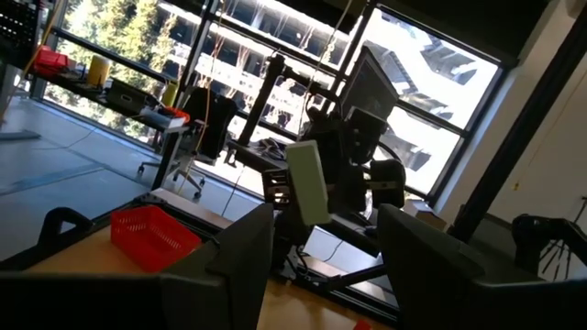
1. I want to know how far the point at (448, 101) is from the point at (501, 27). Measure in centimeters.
88 centimeters.
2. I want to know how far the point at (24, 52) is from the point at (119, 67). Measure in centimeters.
165 centimeters.
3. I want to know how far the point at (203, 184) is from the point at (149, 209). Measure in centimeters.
276 centimeters.
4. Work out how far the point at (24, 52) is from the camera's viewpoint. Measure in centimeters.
190 centimeters.
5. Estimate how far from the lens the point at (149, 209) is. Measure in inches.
27 inches.
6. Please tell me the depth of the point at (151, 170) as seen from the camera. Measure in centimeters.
327 centimeters.
